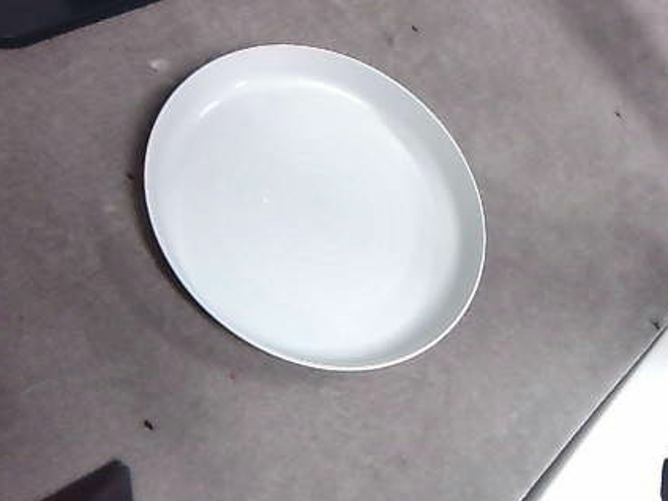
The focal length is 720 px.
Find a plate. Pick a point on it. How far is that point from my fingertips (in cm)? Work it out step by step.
Where the fingertips would meet: at (404, 476), depth ≈ 12.3 cm
Plate: at (318, 217), depth ≈ 38.8 cm
Ahead = object depth − fingertip depth = 38.8 − 12.3 = 26.5 cm
Right of the fingertips ≈ -4.5 cm
Down from the fingertips ≈ -7.7 cm
Distance = √(ahead² + right² + down²) = √(26.5² + (-4.5)² + (-7.7)²) = 28.0 cm
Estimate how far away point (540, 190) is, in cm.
47.1
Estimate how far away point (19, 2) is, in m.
0.35
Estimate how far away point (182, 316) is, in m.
0.34
